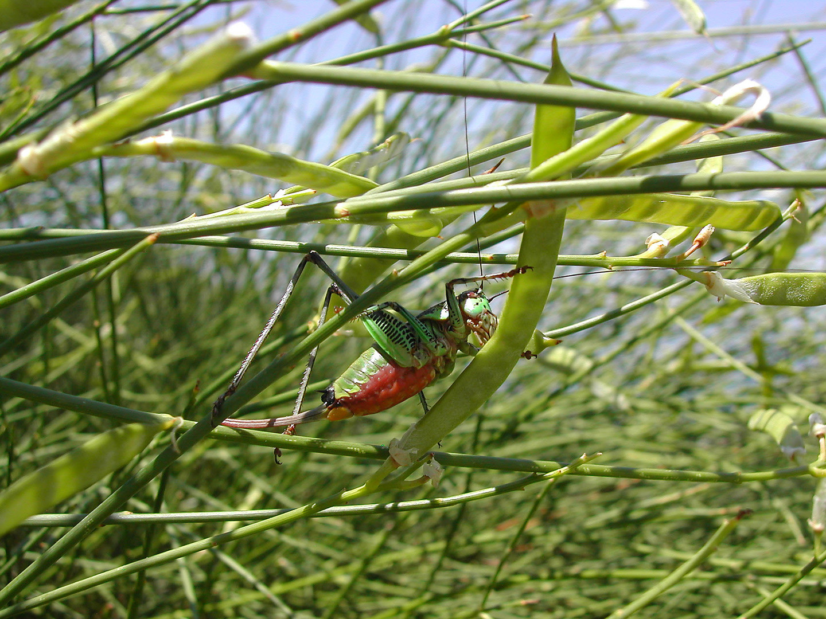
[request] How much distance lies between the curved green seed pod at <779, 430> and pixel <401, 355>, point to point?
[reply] 0.080 metres or so.
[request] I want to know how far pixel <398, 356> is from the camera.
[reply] That's 0.153 metres.
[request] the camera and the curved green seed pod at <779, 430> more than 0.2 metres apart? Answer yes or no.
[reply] no
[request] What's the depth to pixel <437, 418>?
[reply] Pixel <437, 418> sits about 0.132 metres away.
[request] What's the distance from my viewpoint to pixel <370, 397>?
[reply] It's roughly 0.151 metres from the lens.
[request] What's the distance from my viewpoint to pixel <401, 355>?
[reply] 0.154 metres, roughly.
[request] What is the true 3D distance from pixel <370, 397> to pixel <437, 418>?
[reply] 0.023 metres or so.
